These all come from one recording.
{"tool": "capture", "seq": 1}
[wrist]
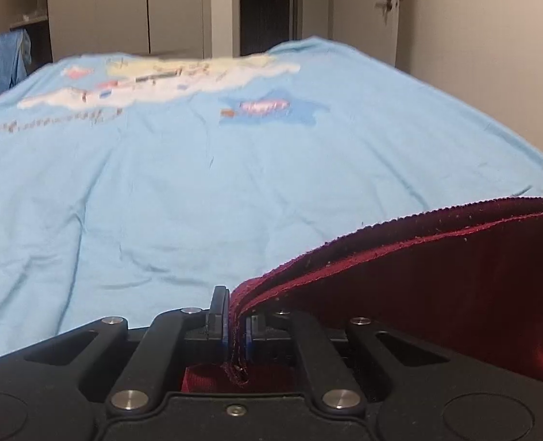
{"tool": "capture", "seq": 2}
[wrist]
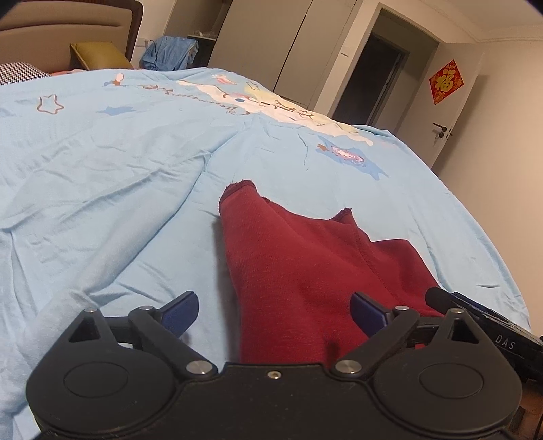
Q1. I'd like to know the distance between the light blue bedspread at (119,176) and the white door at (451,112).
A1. 2453 mm

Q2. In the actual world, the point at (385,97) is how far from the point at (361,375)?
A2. 4417 mm

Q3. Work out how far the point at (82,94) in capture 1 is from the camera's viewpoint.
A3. 976 mm

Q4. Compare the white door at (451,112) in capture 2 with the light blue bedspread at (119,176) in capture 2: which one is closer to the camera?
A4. the light blue bedspread

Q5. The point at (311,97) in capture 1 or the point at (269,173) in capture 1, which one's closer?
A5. the point at (269,173) in capture 1

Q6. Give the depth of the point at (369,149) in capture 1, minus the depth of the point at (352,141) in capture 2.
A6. -357 mm

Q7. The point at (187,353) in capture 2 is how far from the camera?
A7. 66 mm

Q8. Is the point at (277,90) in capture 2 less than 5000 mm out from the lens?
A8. yes

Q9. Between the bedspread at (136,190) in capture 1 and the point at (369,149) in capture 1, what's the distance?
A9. 387 mm

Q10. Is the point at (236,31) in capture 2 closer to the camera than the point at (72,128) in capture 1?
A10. no

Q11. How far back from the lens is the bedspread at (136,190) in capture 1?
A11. 467 mm

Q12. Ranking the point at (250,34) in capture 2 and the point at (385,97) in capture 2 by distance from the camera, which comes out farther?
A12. the point at (385,97) in capture 2

